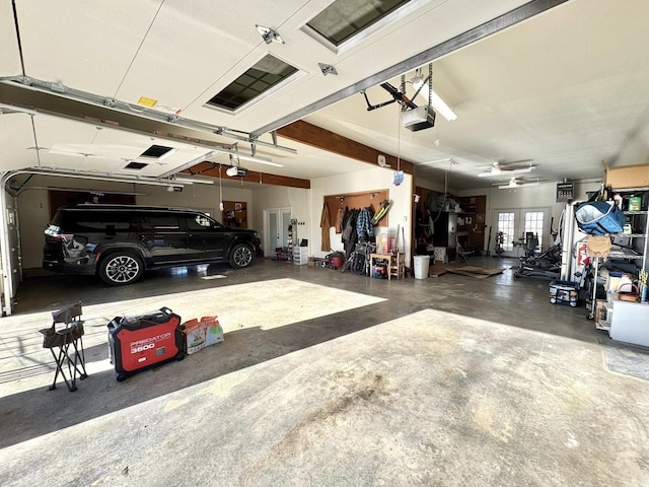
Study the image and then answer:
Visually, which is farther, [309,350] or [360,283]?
[360,283]

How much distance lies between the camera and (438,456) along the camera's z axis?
1.50 metres

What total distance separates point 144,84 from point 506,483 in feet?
10.5

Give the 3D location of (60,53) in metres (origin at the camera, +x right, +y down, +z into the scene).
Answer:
(-1.44, -1.03, 1.45)

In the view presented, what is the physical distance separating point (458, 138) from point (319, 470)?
5.03 m

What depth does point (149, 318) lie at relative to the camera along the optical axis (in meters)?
2.47

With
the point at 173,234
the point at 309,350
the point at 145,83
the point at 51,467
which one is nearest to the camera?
the point at 51,467

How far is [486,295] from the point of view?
15.9 ft

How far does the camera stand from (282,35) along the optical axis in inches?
54.9

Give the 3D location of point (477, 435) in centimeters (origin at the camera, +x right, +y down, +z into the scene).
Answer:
(94, 119, 165)

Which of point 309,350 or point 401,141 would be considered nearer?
point 309,350

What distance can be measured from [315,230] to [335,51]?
7.16 metres

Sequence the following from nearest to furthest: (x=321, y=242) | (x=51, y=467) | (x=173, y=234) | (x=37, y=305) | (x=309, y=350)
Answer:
(x=51, y=467), (x=309, y=350), (x=37, y=305), (x=173, y=234), (x=321, y=242)

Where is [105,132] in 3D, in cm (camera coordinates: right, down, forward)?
(-231, -117, 282)

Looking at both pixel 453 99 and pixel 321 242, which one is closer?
pixel 453 99

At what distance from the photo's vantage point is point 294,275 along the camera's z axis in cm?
677

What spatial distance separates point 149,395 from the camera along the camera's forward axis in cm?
207

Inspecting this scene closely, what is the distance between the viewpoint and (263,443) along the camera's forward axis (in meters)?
1.59

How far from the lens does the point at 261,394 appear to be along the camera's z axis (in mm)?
2061

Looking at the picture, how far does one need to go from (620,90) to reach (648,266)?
2.13 metres

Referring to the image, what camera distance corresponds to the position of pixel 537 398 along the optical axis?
201 cm

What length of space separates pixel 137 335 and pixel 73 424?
2.25 ft

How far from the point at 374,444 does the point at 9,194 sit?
736 centimetres
